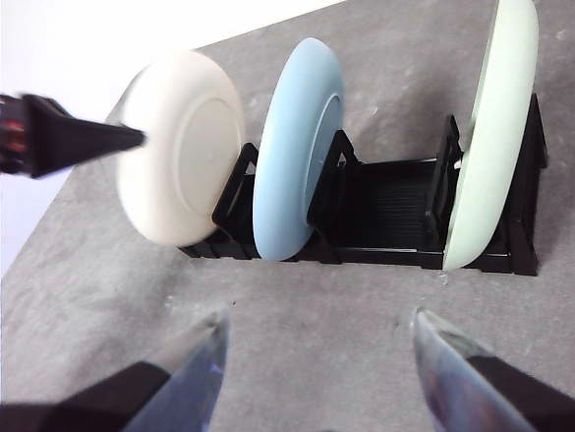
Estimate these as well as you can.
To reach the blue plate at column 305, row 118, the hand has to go left.
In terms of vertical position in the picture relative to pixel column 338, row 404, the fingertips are further up.
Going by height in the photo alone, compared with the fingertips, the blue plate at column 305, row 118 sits higher.
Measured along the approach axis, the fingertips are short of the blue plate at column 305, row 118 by 21.4 cm.
